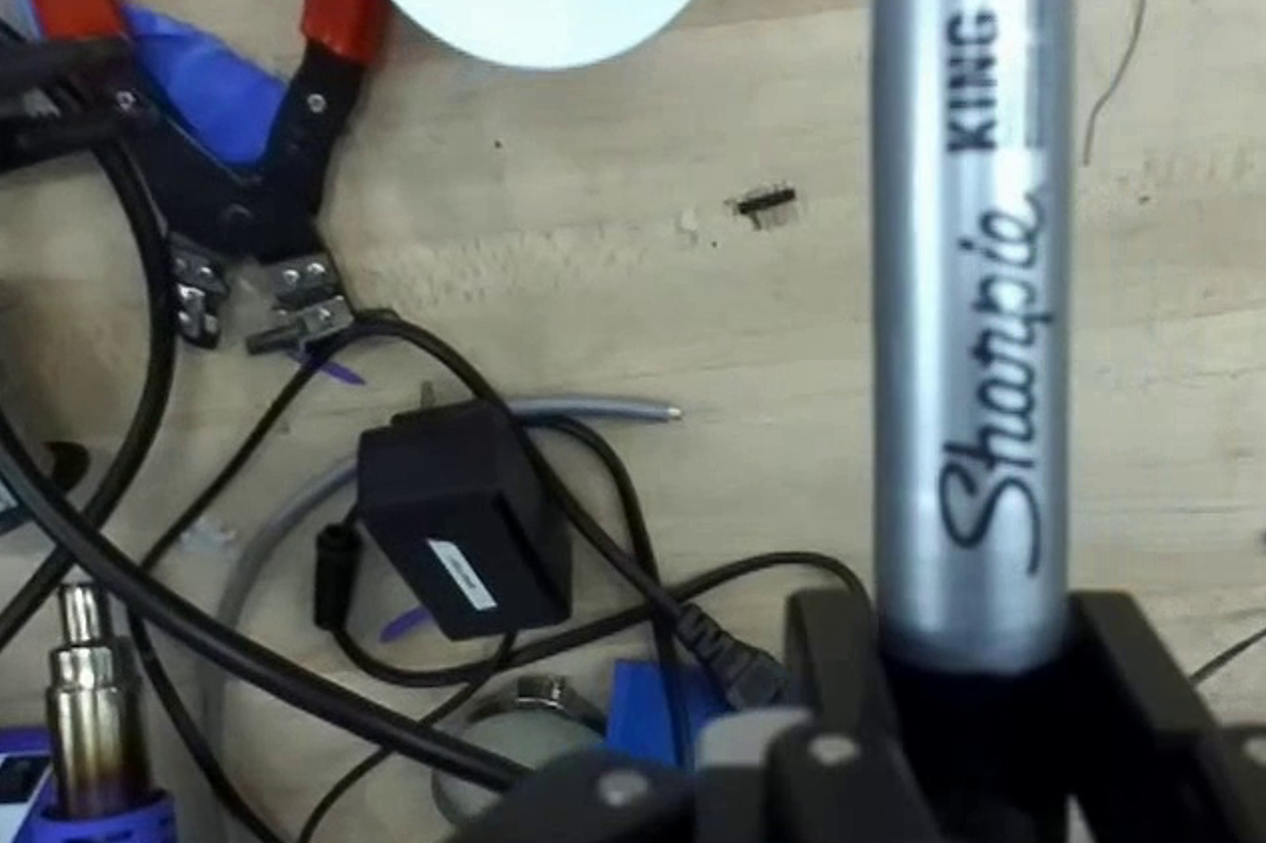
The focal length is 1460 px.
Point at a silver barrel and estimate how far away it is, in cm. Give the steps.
Location: (973, 254)
Opposite edges: (873, 249), (1069, 249)
Size in pixels = 1069 - 873 = 196 px
Physical size ≈ 1.9 cm
Distance = focal length · physical size / size in pixels = 1460 · 1.9 / 196 = 14.2 cm
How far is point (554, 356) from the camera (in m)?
0.41
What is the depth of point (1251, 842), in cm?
11.7
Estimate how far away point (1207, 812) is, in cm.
12.9
